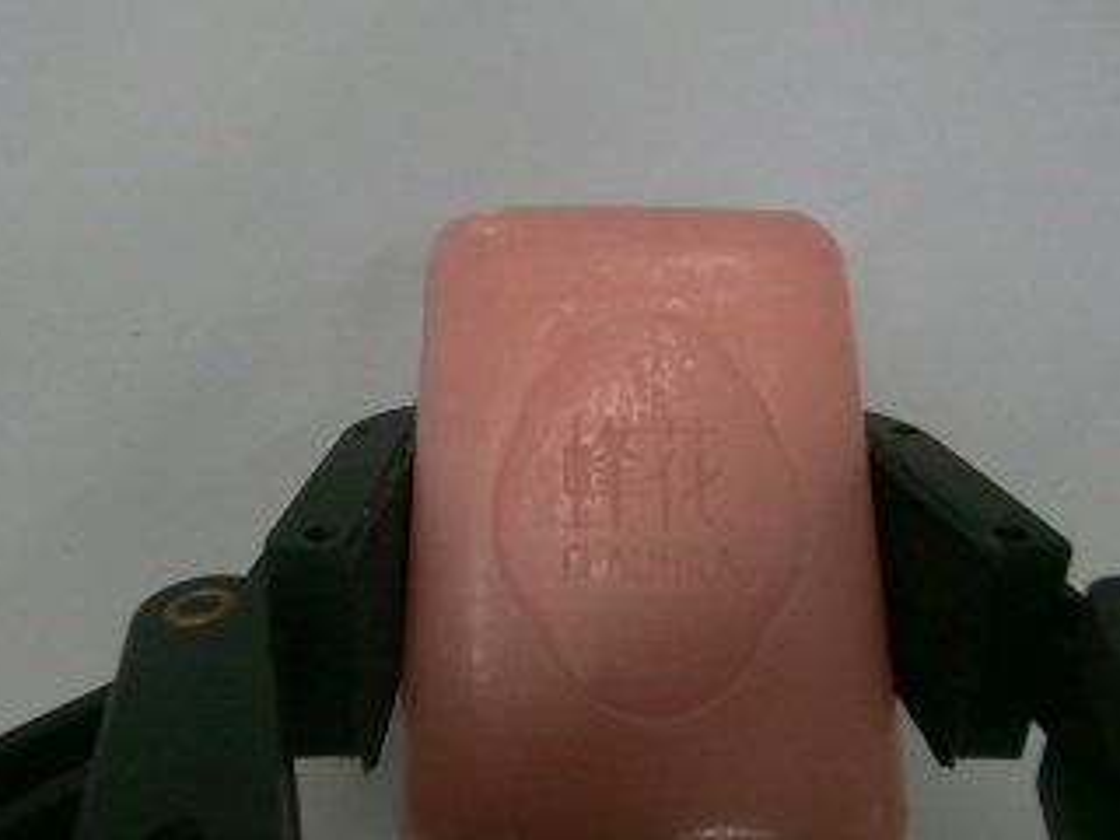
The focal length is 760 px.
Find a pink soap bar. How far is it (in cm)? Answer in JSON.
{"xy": [645, 673], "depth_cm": 7.2}
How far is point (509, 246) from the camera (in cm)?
8.2
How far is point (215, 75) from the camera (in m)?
0.131
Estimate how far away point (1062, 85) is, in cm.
13.0
